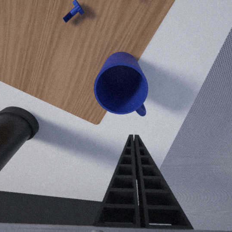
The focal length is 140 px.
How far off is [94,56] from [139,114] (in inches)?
5.53

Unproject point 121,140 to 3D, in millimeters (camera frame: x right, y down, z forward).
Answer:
(17, 66, 366)

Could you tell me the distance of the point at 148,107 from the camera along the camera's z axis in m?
0.311

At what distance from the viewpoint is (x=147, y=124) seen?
1.102 ft

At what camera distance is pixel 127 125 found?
13.37 inches

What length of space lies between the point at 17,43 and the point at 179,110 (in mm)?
350

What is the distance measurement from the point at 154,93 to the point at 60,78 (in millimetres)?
199

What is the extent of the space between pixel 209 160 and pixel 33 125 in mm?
1564

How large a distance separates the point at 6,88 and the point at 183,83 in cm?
37.3

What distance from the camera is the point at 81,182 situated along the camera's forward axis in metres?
0.472

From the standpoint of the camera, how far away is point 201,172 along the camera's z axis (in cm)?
143.1

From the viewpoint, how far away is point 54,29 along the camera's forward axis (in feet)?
0.786

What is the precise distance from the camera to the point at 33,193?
516 mm

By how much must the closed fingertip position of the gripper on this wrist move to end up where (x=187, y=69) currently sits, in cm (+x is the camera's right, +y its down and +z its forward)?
(12.6, -11.1, 15.3)

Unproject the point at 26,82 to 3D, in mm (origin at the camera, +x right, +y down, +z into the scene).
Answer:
(-184, -69, 292)

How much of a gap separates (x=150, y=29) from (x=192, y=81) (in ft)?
0.436

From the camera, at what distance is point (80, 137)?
0.365 metres

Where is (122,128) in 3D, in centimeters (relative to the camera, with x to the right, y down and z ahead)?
(1.8, 3.2, 34.5)

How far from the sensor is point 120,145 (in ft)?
1.234
